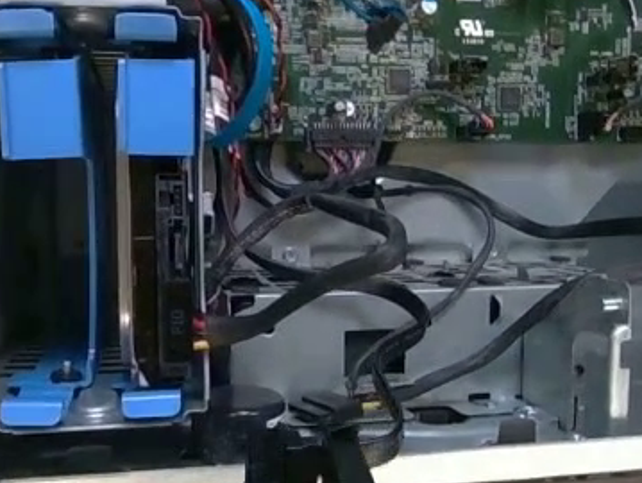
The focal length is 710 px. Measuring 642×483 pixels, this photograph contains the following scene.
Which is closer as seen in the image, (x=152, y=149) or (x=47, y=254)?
(x=152, y=149)

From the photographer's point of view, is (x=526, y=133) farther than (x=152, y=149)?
Yes

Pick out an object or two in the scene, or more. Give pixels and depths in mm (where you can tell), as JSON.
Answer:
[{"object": "disk", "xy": [177, 240], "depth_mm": 199}, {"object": "blue cable", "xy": [245, 0]}]

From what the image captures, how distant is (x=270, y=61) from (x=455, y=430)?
0.14 metres

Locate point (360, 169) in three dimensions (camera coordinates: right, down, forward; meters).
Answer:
(0.018, -0.035, 0.342)

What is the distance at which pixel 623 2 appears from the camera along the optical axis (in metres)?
0.36

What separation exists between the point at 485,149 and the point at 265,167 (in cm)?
11.9

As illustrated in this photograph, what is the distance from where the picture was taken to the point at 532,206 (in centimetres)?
38.8

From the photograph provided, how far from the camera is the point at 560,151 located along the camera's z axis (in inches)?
15.34

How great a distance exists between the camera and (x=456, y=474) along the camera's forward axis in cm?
20.6

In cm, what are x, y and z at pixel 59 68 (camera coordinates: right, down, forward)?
(-7.0, -4.6, 18.3)

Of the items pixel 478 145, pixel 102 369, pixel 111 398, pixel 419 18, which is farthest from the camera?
pixel 478 145

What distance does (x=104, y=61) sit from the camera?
0.664 feet

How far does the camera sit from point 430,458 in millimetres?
203

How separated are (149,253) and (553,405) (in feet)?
0.52

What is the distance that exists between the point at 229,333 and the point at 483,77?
22.4 cm

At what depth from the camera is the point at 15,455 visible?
183 millimetres

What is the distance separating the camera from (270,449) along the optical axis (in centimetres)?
14.3
